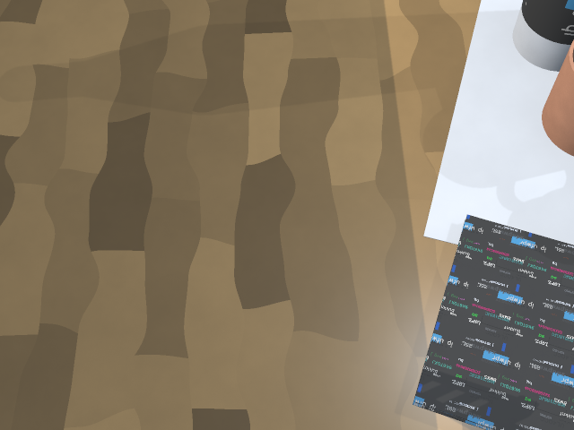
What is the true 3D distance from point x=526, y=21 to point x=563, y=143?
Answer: About 13 centimetres apart.
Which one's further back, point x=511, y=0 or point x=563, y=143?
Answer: Point x=511, y=0 sits farther back.
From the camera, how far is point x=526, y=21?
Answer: Around 72 centimetres.
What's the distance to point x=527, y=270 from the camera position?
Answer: The depth is 63 centimetres.
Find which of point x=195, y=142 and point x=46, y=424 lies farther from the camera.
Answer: Point x=195, y=142 is the more distant one.
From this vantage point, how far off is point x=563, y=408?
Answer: Around 57 centimetres.
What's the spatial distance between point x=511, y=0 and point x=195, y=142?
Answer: Straight line: 38 centimetres.
